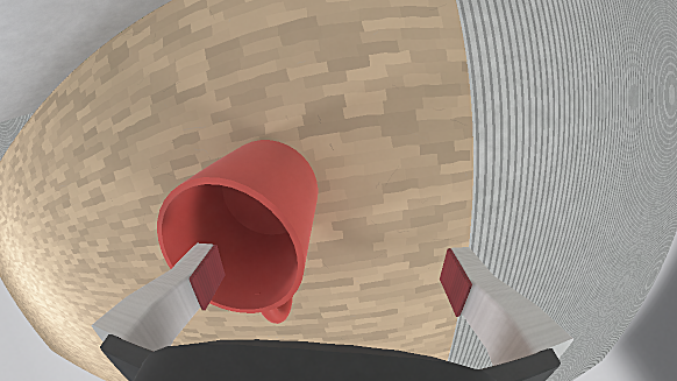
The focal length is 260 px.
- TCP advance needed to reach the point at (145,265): 3.7 in.
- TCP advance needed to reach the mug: 3.6 in.
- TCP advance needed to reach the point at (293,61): 3.8 in.
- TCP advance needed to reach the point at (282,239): 3.3 in.
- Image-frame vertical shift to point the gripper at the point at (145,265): Down.
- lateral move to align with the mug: Left: 2.8 in.
